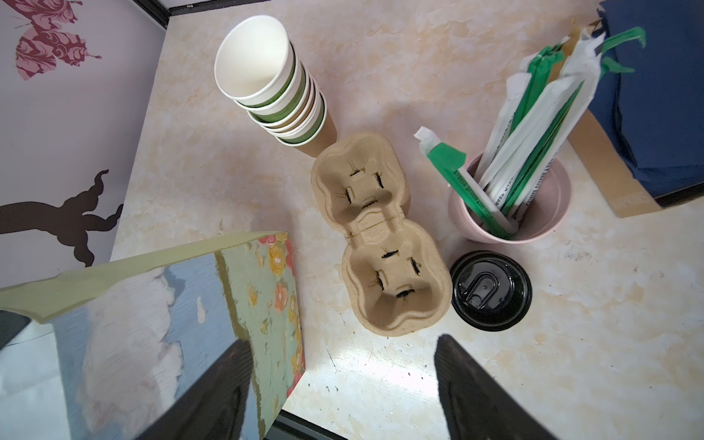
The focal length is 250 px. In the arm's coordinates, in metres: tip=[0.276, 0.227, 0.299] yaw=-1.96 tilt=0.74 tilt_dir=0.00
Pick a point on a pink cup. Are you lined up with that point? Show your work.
Pink cup: at (546, 213)
Going straight down, the gripper lands at: (397, 291)
Offset right in the image ~ 0.158 m
Offset up in the image ~ 0.079 m
Image right, in the arm's axes = (cos(yaw), sin(yaw)) = (cos(-1.96), sin(-1.96)) = (-0.379, -0.925)
Image up, in the arm's axes = (-sin(yaw), cos(yaw)) = (0.925, -0.379)
Move = offset right * image right + offset up * image up = 0.158 * (-0.379, -0.925) + 0.079 * (0.925, -0.379) = (0.013, -0.176) m
Target = tip + move = (0.276, 0.227) + (0.013, -0.176) = (0.289, 0.051) m
Length of the move = sqrt(0.013**2 + (-0.176)**2) = 0.176 m
Lined up (within 0.02 m)? 0.176 >= 0.02, so no
